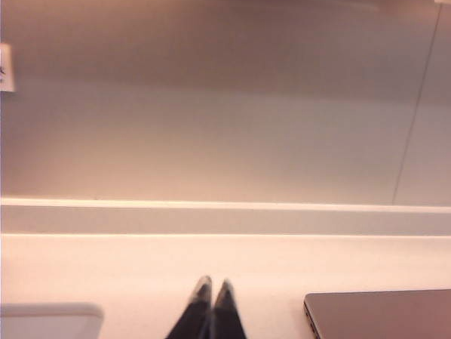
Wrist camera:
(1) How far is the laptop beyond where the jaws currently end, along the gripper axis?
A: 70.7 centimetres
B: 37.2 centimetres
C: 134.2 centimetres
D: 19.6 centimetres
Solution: D
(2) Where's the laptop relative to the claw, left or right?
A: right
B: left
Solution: A
